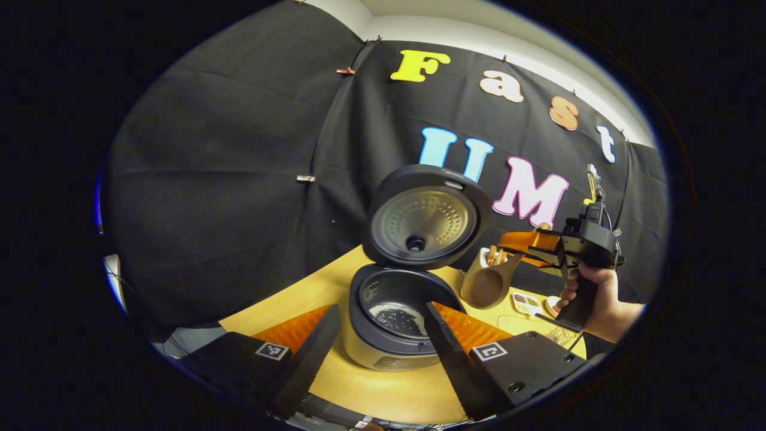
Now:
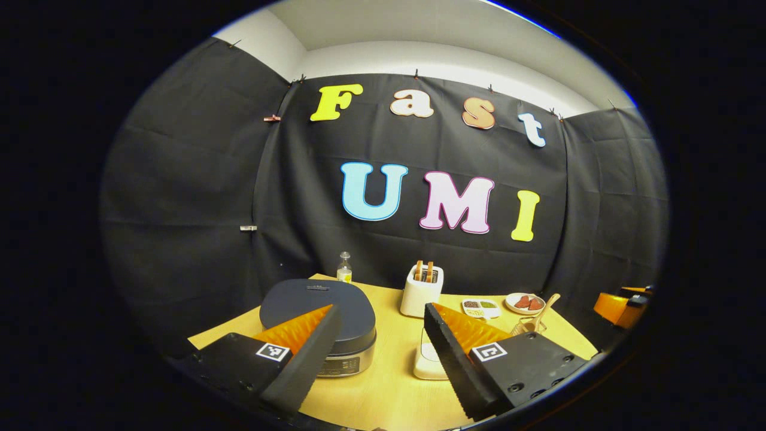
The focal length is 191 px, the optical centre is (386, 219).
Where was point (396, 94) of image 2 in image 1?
[485, 73]
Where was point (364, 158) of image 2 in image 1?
[449, 127]
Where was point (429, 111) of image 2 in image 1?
[519, 97]
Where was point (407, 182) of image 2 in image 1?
[490, 162]
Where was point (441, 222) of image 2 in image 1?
[512, 210]
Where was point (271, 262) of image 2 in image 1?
[323, 218]
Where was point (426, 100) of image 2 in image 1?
[516, 86]
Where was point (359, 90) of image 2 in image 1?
[446, 59]
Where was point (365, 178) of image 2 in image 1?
[447, 147]
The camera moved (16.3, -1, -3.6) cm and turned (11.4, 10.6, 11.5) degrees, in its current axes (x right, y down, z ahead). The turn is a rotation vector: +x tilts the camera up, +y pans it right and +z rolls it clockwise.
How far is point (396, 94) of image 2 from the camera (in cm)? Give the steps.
Match in image 1: (485, 73)
Lens distortion: too large to triangulate
Depth: about 86.0 cm
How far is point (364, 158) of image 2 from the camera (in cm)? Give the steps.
Match in image 1: (449, 127)
Lens distortion: too large to triangulate
Depth: about 87.8 cm
